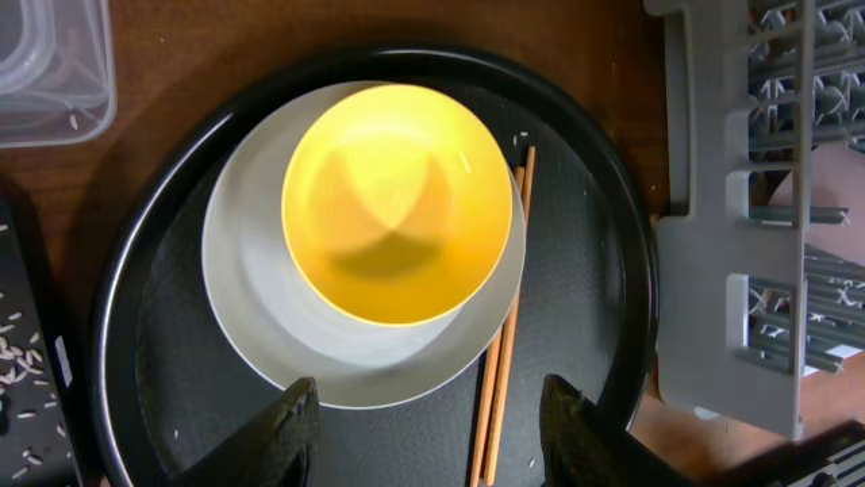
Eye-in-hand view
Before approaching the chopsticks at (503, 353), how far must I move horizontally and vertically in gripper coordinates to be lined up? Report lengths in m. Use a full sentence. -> To line the gripper up with the chopsticks at (503, 353) in its own frame, it should move 0.050m to the right and 0.132m down.
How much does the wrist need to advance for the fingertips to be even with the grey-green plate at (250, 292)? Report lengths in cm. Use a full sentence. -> The fingertips would come level with the grey-green plate at (250, 292) after a forward move of 13.4cm.
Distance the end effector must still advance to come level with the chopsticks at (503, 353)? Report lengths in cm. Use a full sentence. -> To be level with the chopsticks at (503, 353), the gripper must still advance 17.2cm.
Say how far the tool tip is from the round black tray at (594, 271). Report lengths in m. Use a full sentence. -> The Euclidean distance from the gripper fingertips to the round black tray at (594, 271) is 0.268m.
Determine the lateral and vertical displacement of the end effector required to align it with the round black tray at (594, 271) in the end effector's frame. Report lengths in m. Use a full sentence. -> The in-plane displacement from the gripper axis to the round black tray at (594, 271) amounts to 0.122m to the right and 0.092m down.
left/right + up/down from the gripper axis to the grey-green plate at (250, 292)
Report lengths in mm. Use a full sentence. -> The alignment correction needed for the grey-green plate at (250, 292) in the gripper's frame is 100mm to the left and 58mm down.
